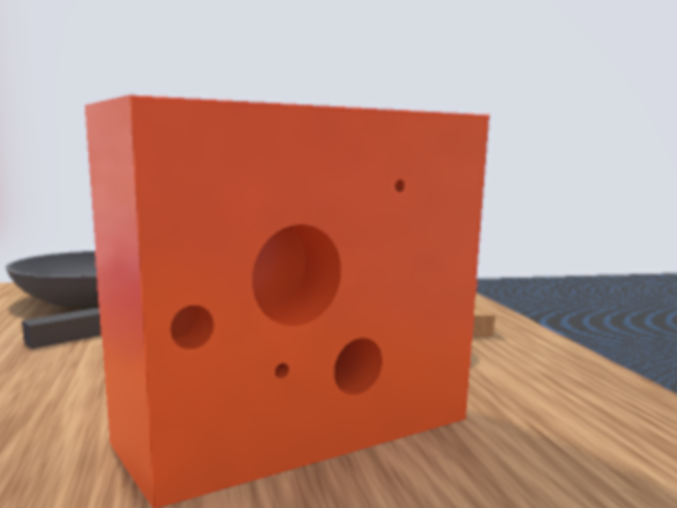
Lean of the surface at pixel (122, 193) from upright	0 deg
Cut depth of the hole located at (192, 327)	0.6 inches
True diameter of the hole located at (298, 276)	1.5 inches
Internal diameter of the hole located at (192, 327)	0.6 inches
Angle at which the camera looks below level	9 deg
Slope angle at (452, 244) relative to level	90 deg
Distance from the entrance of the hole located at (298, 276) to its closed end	1.0 inches
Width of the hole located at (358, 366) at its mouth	1.0 inches
